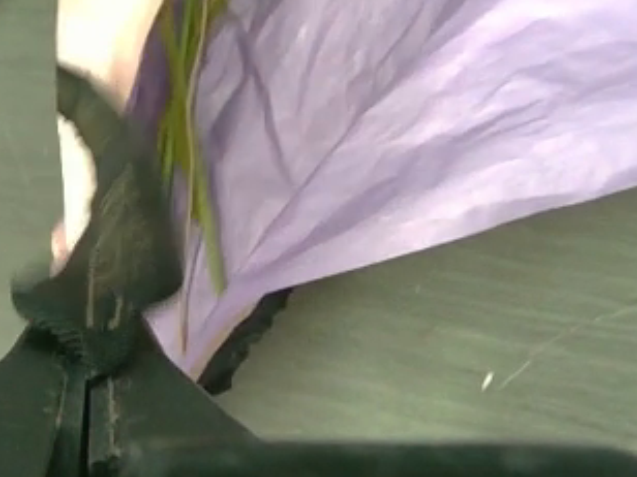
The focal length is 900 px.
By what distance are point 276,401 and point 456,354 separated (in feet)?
0.303

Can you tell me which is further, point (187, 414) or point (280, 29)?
point (280, 29)

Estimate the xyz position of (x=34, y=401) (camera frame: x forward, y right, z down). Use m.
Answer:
(0.090, -0.029, 0.017)

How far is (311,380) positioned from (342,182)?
14.4 centimetres

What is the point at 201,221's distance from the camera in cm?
48.5

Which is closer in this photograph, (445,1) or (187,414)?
(187,414)

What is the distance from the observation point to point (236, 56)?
20.16 inches

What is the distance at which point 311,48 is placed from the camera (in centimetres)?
50.2

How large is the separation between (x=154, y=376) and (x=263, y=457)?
0.067 metres

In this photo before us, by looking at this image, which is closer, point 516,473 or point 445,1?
point 516,473

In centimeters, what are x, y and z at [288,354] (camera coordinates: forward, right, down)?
(47.8, -1.8, 6.0)

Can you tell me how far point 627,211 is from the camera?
45.6 cm

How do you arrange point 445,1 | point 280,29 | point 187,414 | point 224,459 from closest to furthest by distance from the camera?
point 224,459, point 187,414, point 445,1, point 280,29

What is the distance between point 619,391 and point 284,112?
0.689 ft

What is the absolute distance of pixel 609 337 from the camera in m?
0.447

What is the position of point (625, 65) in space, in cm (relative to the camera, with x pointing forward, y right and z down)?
(34.7, 10.5, -6.2)

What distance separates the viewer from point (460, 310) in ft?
1.520

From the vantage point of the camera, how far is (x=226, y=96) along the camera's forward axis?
510mm

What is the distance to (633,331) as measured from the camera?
0.445 meters

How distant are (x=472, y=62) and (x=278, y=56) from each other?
0.546 feet

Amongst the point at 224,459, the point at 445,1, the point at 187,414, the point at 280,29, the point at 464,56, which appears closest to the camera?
the point at 224,459

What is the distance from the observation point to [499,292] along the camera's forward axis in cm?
46.1

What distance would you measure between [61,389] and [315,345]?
1.263 ft
